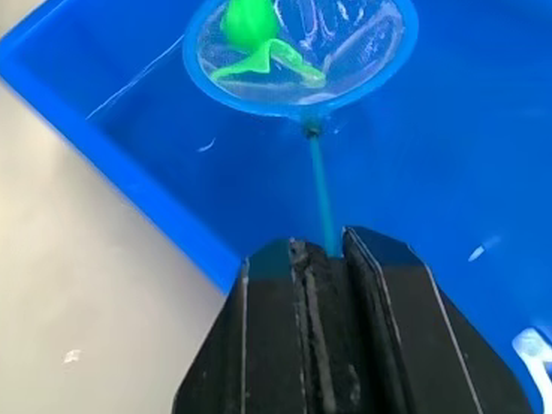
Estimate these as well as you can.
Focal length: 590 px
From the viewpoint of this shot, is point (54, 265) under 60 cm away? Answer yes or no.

Yes.

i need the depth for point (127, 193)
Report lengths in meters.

0.200 m.

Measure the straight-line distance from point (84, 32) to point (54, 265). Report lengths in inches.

4.4 in.

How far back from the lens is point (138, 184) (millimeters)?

201 mm.

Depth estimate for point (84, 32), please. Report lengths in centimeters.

25.6 cm.

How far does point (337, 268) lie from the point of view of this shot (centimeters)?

7.9 cm.

